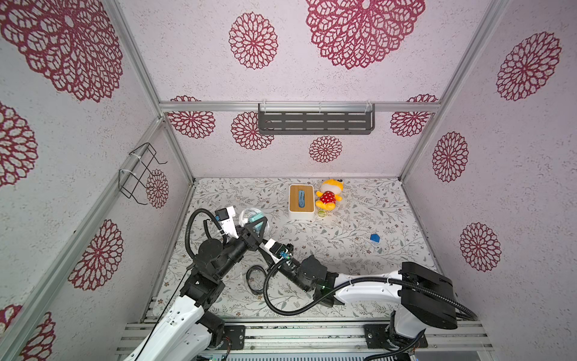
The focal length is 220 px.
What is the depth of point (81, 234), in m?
0.59
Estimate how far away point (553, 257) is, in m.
0.57
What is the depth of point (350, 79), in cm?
88.3
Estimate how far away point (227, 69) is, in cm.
84.6
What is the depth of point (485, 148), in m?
0.77
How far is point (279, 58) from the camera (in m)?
0.82
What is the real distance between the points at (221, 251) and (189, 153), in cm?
79.9
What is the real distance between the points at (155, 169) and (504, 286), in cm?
133.5
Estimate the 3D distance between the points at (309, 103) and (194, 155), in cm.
63.7
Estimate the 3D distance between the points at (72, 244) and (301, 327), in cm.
71.7
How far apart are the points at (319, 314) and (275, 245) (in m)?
0.40
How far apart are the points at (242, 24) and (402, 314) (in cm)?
101.8
